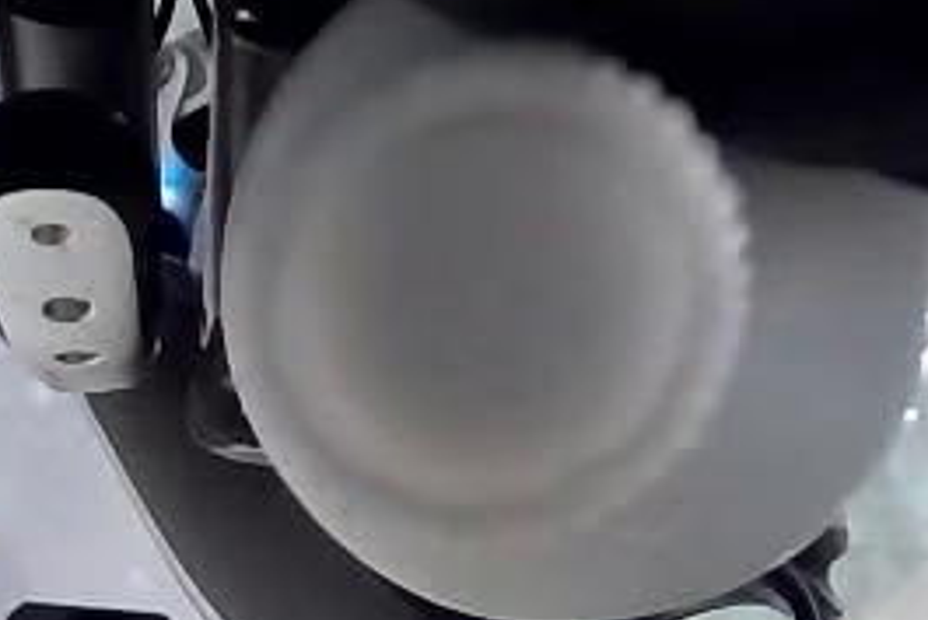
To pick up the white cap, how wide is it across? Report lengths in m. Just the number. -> 0.046
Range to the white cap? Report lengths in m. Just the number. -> 0.067
